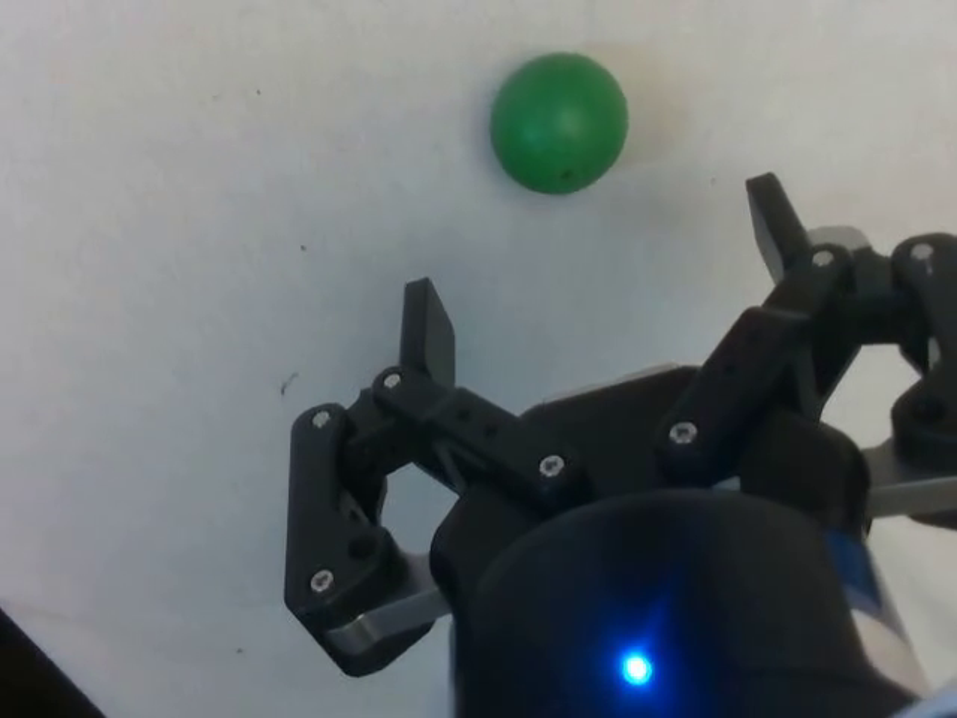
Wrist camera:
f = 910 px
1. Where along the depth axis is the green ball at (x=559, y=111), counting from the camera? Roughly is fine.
0.28 m.
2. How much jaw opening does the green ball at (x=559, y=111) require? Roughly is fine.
0.04 m.
